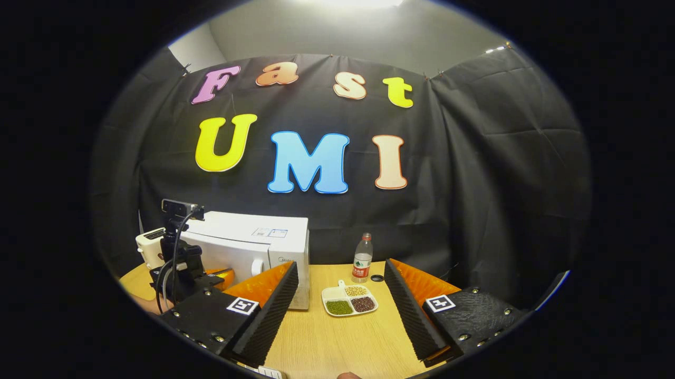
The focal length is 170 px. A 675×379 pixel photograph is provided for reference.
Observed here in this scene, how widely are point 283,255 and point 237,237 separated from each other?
13.9 cm

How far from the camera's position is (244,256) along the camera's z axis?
299 mm

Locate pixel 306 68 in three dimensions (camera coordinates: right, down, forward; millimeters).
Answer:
(-197, -818, 708)

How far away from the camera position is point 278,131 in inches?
26.43

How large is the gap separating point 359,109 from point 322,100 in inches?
7.59

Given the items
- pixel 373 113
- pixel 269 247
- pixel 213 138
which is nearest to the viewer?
pixel 269 247

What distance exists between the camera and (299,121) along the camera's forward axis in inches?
27.25

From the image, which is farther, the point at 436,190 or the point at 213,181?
the point at 436,190

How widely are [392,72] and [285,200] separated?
3.712 ft

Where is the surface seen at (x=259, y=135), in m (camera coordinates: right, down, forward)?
(-0.365, -0.293, 0.652)

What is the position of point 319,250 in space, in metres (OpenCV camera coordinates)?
(-0.093, 0.283, 0.686)

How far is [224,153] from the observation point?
61.4 cm

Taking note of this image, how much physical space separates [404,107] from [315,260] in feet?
3.338

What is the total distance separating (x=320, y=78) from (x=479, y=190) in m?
1.057

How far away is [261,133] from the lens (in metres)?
0.655

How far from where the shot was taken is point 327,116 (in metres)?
0.720

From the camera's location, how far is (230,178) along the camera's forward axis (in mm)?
620

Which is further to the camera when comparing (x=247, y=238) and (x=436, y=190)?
(x=436, y=190)

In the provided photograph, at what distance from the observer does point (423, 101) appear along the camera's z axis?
32.81 inches

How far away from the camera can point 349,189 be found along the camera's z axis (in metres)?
0.725

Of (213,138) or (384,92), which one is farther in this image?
(384,92)

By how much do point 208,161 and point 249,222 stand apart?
0.435m

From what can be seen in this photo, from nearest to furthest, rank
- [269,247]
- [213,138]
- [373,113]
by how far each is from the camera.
1. [269,247]
2. [213,138]
3. [373,113]
